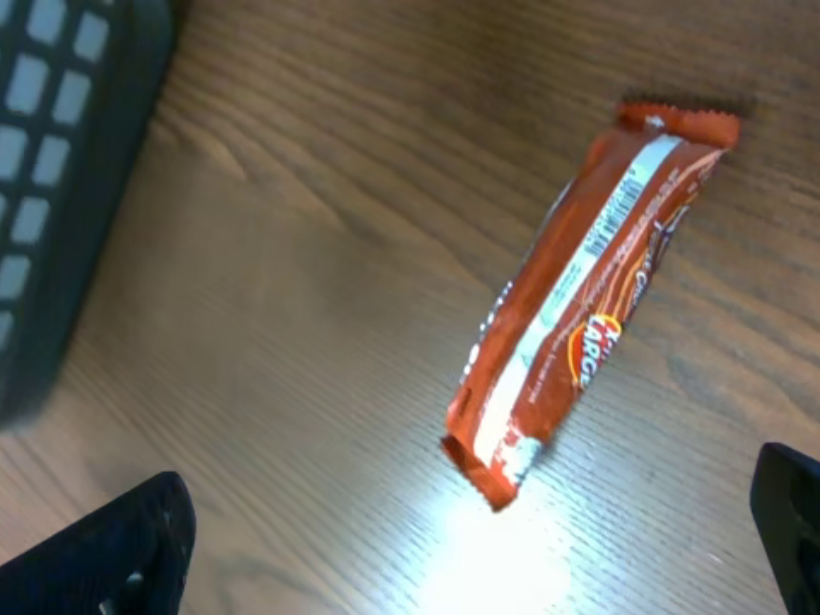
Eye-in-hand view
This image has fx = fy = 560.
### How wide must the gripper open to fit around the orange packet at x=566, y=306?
4.9 cm.

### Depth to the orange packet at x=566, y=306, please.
21.7 cm.

